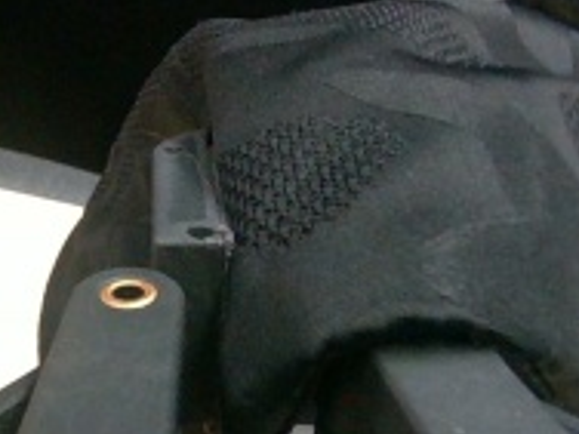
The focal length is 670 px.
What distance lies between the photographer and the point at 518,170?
86 mm

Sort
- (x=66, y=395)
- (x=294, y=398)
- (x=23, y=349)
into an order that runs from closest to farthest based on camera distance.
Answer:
(x=66, y=395)
(x=294, y=398)
(x=23, y=349)

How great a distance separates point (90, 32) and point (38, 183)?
2.126 feet

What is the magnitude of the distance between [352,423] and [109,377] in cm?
2.9

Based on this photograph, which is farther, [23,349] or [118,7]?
[118,7]

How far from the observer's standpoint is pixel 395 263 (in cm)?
7.7

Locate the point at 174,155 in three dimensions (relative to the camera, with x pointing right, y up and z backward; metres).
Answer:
(-0.018, 0.010, -0.104)

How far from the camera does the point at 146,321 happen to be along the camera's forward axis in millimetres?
70

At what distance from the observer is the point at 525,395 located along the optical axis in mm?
67

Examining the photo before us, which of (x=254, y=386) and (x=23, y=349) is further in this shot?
(x=23, y=349)

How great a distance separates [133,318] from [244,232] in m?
0.02

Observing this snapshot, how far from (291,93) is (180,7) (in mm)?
1066

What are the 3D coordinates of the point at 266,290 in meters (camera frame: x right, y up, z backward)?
(-0.003, -0.009, -0.081)

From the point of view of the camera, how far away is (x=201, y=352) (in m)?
0.09

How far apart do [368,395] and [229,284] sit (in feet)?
0.07

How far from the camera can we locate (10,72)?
1.24 m

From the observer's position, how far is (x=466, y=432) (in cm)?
6.2

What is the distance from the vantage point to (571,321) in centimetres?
8.0

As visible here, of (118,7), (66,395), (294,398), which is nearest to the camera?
(66,395)

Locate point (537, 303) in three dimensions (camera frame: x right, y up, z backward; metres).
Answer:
(0.026, -0.009, -0.079)

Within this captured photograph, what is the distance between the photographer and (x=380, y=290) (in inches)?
2.98

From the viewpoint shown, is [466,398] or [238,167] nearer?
[466,398]
